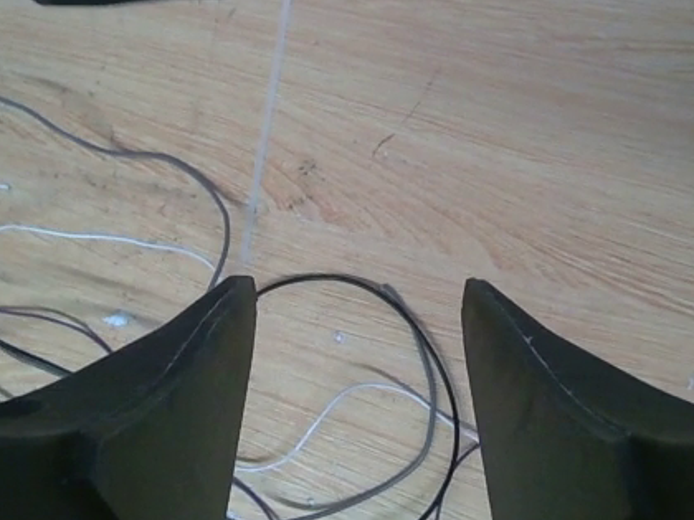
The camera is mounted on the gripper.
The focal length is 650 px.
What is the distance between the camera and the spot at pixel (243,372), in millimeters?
About 139mm from the camera.

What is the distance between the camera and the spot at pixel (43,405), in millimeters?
About 77mm from the camera.

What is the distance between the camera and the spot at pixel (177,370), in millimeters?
About 91mm from the camera.

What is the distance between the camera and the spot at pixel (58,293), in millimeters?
About 365mm from the camera.

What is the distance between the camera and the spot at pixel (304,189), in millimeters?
About 347mm from the camera.

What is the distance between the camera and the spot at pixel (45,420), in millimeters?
About 69mm from the camera.

